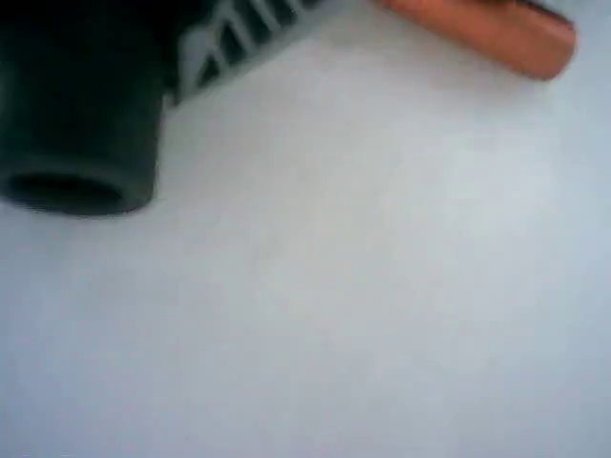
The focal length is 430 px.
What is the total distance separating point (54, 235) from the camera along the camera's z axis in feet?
0.495

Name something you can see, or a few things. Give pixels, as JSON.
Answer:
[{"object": "black sleeve", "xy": [81, 114]}]
